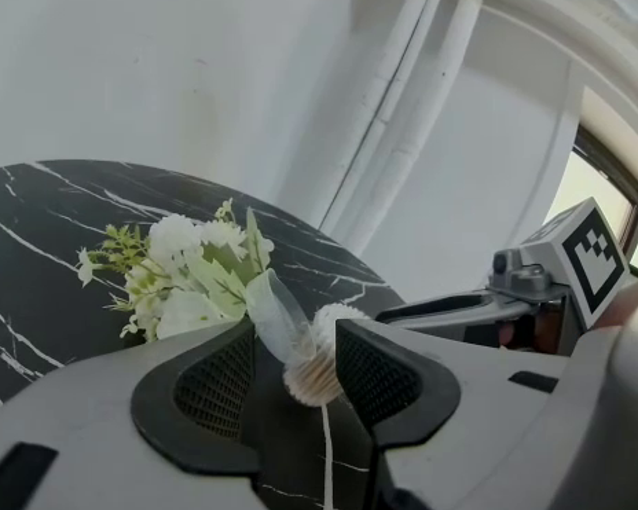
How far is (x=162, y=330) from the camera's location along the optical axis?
0.370ft

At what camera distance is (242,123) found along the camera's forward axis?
54.8 centimetres

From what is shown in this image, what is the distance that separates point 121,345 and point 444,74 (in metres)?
0.91

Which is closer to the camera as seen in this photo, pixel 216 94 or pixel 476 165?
pixel 216 94

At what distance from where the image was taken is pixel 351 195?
2.329 feet

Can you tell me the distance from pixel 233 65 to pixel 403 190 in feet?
2.44

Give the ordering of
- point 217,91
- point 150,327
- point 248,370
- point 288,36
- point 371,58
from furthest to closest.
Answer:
point 371,58
point 288,36
point 217,91
point 150,327
point 248,370

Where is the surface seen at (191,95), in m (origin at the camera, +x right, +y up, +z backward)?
(-0.308, 0.386, -0.359)

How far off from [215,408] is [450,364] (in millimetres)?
83

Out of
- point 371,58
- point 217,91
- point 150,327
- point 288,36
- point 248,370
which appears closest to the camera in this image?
point 248,370

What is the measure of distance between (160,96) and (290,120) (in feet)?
1.74

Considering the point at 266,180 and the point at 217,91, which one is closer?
the point at 217,91

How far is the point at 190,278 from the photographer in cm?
12.1

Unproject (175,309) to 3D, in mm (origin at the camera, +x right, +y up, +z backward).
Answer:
(-89, -38, -113)

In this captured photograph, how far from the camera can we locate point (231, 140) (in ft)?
1.83

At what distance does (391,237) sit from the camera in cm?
86.5

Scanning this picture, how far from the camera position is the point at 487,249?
29.67 inches

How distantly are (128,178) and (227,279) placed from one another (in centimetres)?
36.6

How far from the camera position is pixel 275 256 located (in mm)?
330

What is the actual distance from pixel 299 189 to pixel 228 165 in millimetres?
390

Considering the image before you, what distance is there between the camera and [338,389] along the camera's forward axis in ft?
0.54

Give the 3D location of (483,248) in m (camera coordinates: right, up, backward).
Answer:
(0.674, 0.007, -0.758)

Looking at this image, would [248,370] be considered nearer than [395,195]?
Yes
